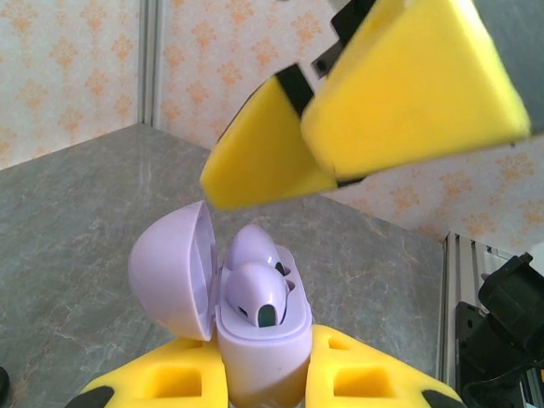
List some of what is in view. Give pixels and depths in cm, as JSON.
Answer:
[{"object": "case", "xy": [261, 359], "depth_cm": 6.8}]

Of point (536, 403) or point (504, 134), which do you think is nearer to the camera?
point (504, 134)

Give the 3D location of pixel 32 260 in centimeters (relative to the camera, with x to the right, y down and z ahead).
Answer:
(-29.6, 6.9, 43.9)

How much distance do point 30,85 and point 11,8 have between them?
0.378 ft

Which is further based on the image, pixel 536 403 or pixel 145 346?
pixel 536 403

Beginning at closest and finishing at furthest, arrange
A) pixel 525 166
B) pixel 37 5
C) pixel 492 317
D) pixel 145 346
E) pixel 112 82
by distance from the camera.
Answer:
pixel 145 346
pixel 492 317
pixel 37 5
pixel 525 166
pixel 112 82

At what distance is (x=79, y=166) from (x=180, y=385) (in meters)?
0.66

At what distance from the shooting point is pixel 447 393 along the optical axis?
2.38 inches

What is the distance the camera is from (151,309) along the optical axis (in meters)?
0.07

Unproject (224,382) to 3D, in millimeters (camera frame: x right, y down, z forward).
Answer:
(-8, 31, 63)

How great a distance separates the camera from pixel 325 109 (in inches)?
2.84

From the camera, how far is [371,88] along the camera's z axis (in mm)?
69

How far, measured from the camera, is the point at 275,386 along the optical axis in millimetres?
70

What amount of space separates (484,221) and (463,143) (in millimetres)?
724

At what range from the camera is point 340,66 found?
0.08 meters

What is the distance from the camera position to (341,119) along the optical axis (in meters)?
0.07

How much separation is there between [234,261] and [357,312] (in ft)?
1.44

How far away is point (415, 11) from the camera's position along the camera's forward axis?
0.211ft
